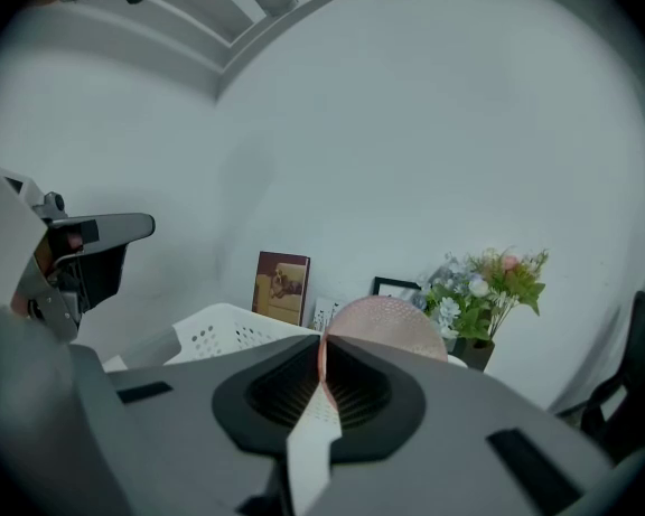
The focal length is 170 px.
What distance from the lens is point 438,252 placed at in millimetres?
361

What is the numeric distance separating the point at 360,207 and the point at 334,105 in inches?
11.31

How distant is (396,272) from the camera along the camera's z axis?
0.404 metres

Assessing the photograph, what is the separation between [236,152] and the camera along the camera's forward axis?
0.477 meters

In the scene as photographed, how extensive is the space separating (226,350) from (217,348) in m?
0.018

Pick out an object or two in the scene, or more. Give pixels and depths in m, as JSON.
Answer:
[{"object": "cup", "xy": [389, 322], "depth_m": 0.126}, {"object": "basket", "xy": [227, 329], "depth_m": 0.238}]

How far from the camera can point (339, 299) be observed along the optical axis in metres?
0.461

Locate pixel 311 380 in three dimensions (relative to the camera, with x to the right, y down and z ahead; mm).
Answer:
(-7, 79, 96)

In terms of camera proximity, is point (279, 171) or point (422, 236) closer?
point (422, 236)

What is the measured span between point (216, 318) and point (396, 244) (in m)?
0.400

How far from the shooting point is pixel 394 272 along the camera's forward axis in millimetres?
406

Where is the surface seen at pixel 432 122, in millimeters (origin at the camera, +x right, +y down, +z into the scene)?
(262, -320, 290)

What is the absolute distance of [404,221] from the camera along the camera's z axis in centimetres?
37.2

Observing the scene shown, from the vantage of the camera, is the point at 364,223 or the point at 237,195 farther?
the point at 237,195

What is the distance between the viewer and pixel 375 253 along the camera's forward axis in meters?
0.412

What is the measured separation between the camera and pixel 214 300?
2.097 ft

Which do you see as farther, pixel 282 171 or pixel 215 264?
pixel 215 264

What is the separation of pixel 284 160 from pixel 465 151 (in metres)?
0.467
